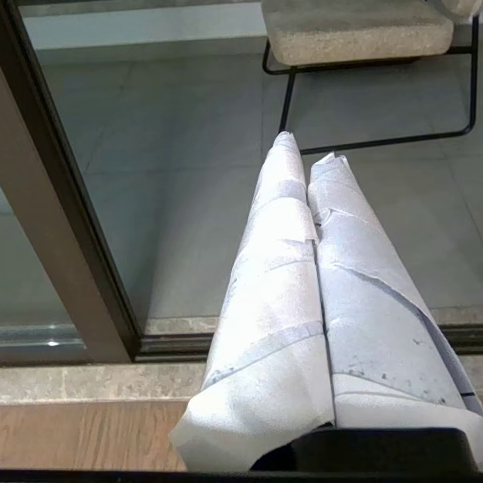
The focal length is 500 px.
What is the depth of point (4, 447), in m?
0.99
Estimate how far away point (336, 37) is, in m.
1.43
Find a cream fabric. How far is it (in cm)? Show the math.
Location: (345, 15)
Endpoints: (264, 19), (432, 7)
Size in pixels = sqrt((432 - 264)**2 + (19 - 7)**2) = 168 px
Actual size ~ 52.3 cm
Distance from the camera = focal length * actual size / size in pixels = 500 * 52.3 / 168 = 155.7 cm
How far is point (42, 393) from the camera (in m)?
1.06
